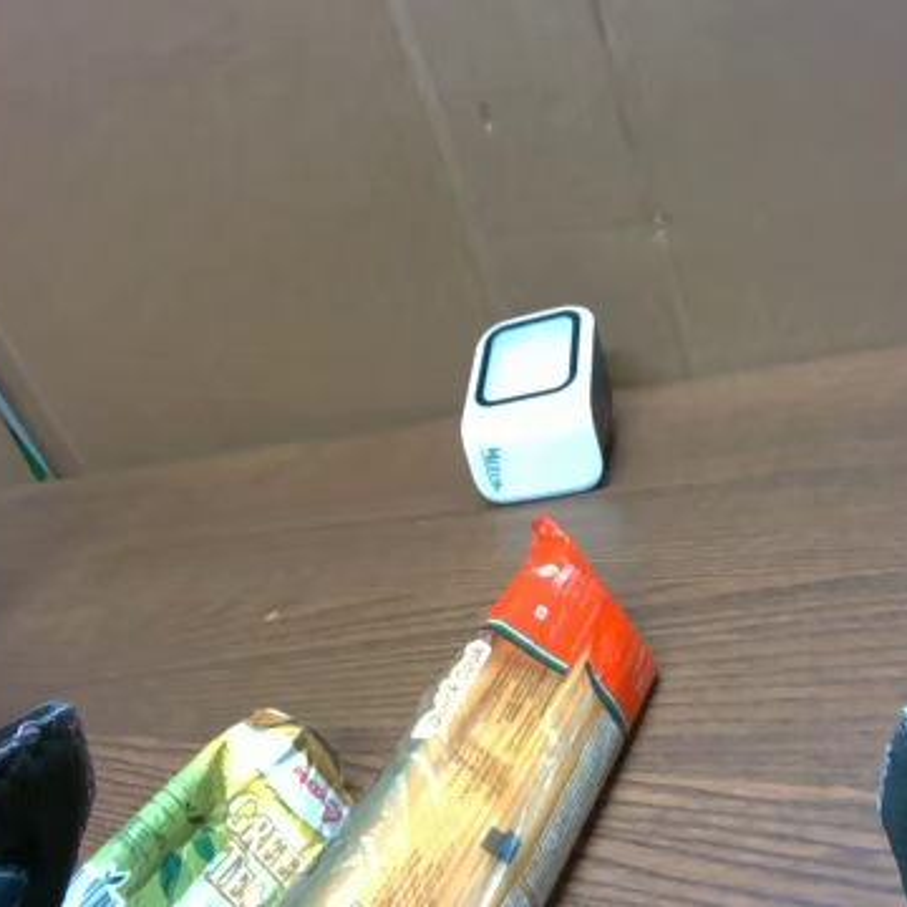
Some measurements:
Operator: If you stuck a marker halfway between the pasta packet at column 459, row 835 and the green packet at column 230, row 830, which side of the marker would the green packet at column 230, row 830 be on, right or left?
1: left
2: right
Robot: 1
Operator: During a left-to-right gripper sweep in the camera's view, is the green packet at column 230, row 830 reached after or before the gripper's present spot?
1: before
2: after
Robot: 1
